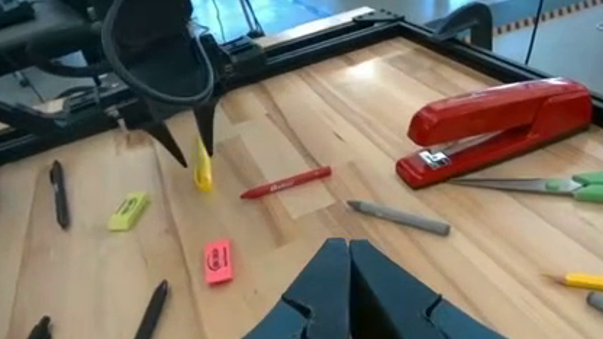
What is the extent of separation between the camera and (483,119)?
0.389m

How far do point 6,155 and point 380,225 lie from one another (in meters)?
0.484

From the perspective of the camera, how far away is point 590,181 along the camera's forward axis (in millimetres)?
358

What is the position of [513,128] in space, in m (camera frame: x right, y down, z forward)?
(0.190, -0.037, 0.419)

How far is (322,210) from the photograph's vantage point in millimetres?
402

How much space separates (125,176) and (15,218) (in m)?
0.115

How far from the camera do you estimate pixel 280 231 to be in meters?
0.390

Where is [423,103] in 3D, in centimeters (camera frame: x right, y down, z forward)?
(13.7, -7.3, 52.4)

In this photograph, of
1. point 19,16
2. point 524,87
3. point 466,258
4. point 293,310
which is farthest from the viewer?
point 19,16

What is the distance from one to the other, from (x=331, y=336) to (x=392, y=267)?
0.030 metres

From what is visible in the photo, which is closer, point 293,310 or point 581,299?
point 293,310

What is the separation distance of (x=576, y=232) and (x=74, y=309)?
1.227 feet

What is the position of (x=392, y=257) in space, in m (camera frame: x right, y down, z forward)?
(0.066, 0.064, 0.343)

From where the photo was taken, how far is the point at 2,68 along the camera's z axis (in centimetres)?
87.8

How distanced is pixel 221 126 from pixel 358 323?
19.64 inches

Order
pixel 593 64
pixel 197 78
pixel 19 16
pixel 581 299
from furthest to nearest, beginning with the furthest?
1. pixel 593 64
2. pixel 19 16
3. pixel 197 78
4. pixel 581 299

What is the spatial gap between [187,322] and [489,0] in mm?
3336

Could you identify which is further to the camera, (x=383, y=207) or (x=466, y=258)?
(x=383, y=207)

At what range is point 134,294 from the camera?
0.359 meters

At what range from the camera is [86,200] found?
0.485 meters

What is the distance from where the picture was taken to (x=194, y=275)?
0.364m

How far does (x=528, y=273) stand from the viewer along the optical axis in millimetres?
308
